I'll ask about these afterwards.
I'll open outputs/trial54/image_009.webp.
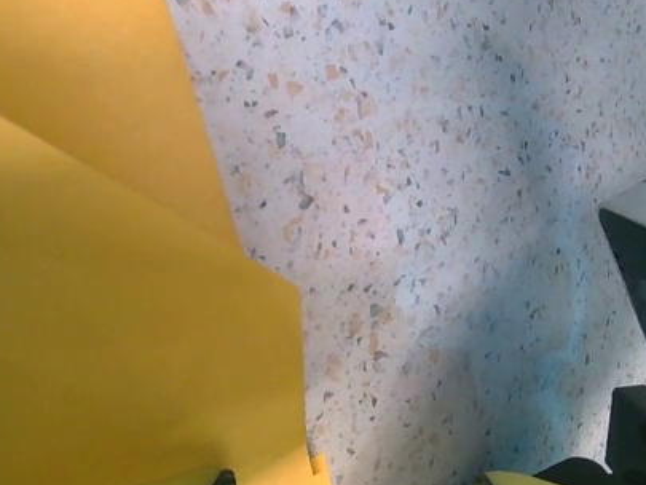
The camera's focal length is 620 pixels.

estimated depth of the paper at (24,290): 7.1 cm
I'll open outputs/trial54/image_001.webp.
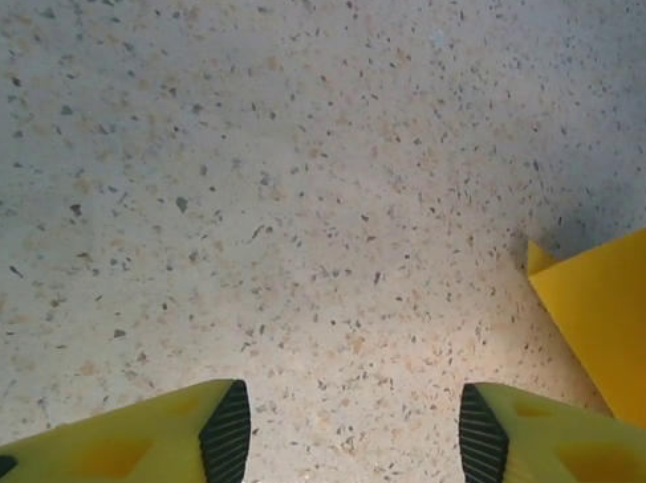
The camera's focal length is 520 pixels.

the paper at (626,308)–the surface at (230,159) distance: 17.5 cm
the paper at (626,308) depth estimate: 21.3 cm
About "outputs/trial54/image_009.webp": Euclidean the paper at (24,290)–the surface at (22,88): 2.3 cm
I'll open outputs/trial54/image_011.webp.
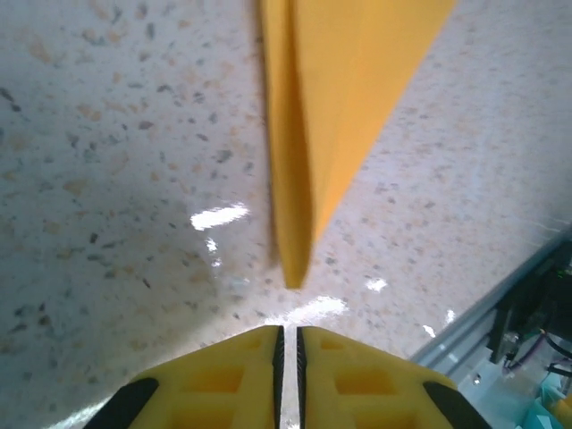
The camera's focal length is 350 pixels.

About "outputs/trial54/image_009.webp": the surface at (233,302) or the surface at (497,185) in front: the surface at (233,302)
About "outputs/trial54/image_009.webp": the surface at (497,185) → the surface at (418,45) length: 4.3 cm
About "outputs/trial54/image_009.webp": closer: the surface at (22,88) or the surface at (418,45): the surface at (22,88)
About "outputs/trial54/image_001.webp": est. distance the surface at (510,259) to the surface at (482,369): 4.8 cm
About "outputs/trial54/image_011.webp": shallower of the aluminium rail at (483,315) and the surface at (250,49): the surface at (250,49)
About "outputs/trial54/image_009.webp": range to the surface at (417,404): 13.4 cm
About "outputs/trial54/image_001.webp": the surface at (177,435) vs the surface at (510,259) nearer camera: the surface at (177,435)
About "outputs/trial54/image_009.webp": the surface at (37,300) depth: 7.2 cm
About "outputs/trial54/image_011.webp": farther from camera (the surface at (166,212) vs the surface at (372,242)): the surface at (372,242)
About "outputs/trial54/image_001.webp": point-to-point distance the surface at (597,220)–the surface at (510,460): 21.4 cm
